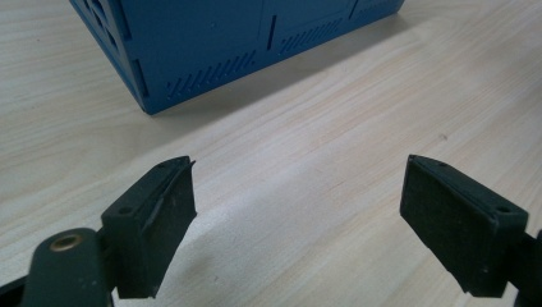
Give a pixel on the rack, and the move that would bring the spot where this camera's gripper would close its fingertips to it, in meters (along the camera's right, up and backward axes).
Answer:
[210,45], offset (-0.043, 0.067, -0.038)

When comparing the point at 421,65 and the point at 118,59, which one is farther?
the point at 421,65

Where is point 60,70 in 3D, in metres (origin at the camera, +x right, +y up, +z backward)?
(-0.128, 0.050, -0.168)

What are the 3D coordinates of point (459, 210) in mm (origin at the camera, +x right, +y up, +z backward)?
(49, -15, -71)

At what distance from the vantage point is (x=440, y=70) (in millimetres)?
235

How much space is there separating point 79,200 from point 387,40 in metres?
0.26

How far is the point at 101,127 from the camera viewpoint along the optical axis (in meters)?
0.15

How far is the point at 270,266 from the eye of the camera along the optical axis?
132 mm

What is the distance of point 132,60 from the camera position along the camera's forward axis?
0.420 feet

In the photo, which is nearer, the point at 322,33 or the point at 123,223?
the point at 123,223

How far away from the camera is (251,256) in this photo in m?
0.13

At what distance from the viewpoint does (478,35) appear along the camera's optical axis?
0.909 feet

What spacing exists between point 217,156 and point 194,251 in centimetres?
5.2

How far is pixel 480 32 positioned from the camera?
0.916ft

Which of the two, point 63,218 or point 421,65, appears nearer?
point 63,218

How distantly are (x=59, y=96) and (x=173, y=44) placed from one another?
80 mm

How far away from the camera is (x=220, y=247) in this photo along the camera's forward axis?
0.435 feet
